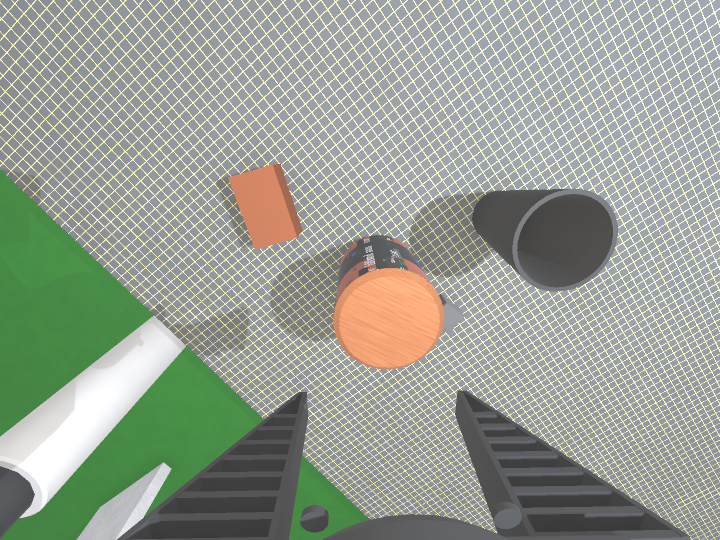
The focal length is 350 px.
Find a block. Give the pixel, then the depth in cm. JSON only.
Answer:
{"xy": [266, 205], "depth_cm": 28.0}

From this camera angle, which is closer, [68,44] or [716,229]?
[68,44]

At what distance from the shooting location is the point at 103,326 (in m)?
1.15

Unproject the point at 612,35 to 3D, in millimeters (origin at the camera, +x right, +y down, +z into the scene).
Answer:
(201, -187, 277)

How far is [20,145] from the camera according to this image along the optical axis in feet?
0.96

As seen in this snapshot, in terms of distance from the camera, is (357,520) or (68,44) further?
(357,520)

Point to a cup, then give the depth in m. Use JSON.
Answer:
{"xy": [549, 234], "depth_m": 0.276}

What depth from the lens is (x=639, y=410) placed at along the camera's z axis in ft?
1.28

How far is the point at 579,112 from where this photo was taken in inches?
11.57

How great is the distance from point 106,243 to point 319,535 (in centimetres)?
160.9

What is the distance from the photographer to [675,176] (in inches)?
12.28

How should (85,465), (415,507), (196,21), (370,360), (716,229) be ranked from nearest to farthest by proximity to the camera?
(370,360) < (196,21) < (716,229) < (415,507) < (85,465)

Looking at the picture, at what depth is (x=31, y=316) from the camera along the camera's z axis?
1132mm

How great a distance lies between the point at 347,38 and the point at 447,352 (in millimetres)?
299

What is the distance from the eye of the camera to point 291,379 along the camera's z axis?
14.44 inches

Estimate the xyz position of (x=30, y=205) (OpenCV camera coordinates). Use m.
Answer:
(-0.970, -0.190, 1.026)

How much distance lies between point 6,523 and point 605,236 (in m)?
0.59

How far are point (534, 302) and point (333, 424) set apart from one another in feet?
0.82

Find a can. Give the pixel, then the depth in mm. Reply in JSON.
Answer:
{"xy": [385, 305], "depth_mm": 224}

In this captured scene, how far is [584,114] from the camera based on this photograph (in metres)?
0.29
